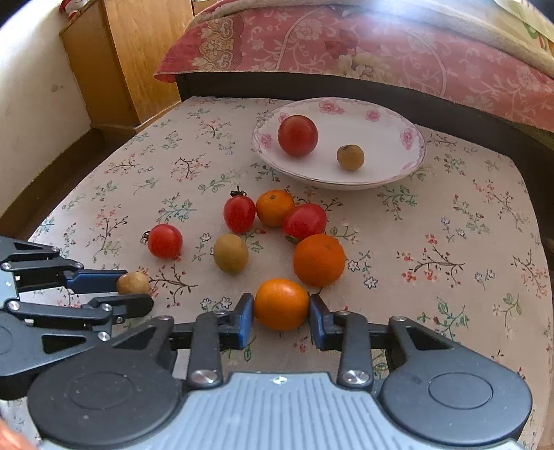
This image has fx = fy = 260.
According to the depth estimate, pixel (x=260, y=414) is 4.2 cm from the camera.
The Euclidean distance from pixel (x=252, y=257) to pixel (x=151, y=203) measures 13.4 cm.
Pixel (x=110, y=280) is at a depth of 16.4 cm.
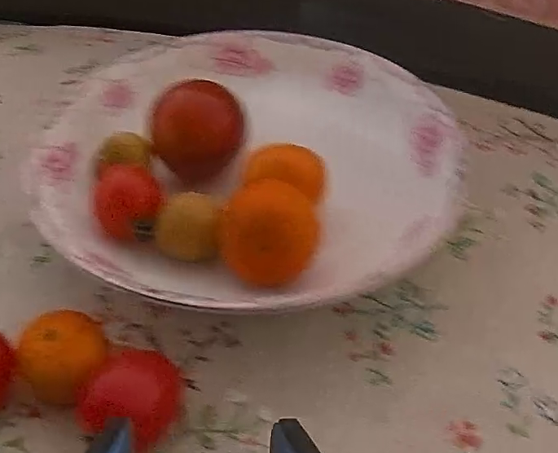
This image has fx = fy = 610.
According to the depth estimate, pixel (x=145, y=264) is 21.5 cm from the camera.
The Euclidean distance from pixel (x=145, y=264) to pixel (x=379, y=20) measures 19.5 cm.
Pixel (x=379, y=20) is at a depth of 32.0 cm.
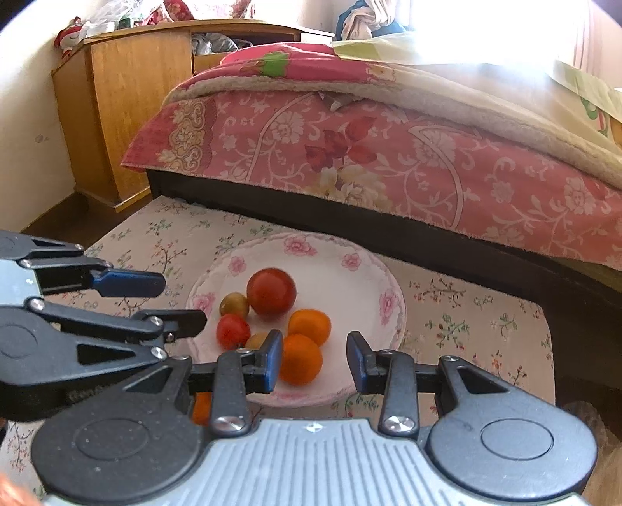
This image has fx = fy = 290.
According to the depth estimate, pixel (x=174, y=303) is 26.7 cm from the camera.
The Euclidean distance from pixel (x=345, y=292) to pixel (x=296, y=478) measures 22.7 cm.
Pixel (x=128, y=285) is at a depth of 15.2 cm.
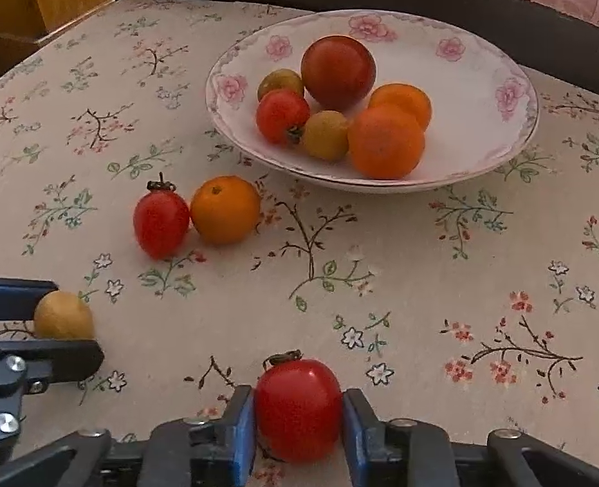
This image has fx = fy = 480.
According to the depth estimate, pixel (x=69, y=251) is 22.1 cm from the camera.
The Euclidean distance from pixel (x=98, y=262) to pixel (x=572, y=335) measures 21.7 cm.
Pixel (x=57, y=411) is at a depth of 16.8 cm.
